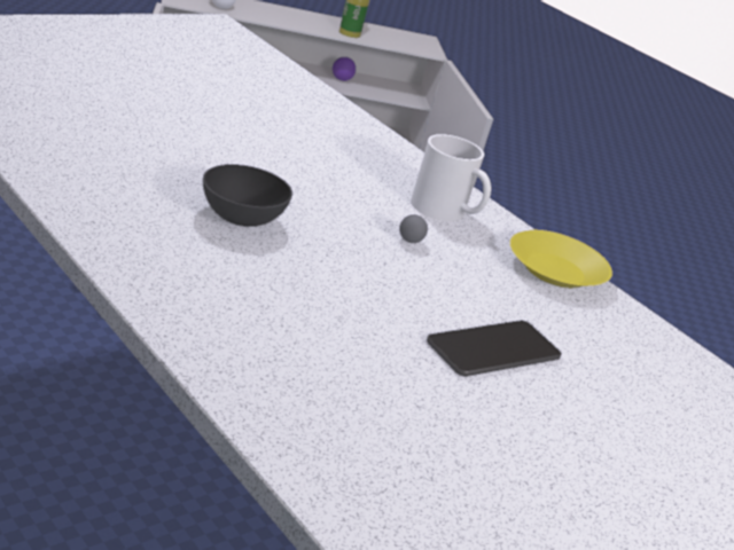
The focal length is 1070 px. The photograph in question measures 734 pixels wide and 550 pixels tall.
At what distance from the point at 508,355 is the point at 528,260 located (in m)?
0.27

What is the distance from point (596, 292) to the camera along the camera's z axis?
57.75 inches

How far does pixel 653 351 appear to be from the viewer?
4.481 ft

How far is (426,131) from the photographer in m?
2.94

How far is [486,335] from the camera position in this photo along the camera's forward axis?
128.4 cm

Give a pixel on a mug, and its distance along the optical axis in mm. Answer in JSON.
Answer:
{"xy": [449, 179], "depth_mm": 1510}

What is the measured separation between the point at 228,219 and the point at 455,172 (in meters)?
0.34

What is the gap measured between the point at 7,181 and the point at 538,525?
780 millimetres

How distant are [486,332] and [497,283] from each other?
14.6 cm

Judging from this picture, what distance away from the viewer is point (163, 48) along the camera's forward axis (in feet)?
6.12

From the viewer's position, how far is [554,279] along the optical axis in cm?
141.9

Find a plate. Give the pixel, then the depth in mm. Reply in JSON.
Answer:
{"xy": [560, 259], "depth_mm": 1518}

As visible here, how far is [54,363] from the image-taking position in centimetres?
251.0

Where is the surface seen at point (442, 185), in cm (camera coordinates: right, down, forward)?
(10.6, -12.8, 151.5)

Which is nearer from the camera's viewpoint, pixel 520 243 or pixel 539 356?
pixel 539 356

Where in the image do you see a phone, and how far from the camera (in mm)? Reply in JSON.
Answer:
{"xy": [493, 347], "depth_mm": 1263}

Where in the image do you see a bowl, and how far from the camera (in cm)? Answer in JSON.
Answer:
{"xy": [246, 191], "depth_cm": 143.5}

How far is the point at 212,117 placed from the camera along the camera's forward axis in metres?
1.66

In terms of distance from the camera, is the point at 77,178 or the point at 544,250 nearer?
the point at 77,178

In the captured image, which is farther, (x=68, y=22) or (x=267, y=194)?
(x=68, y=22)

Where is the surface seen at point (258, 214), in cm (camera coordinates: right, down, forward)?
(-13.7, -7.6, 134.4)
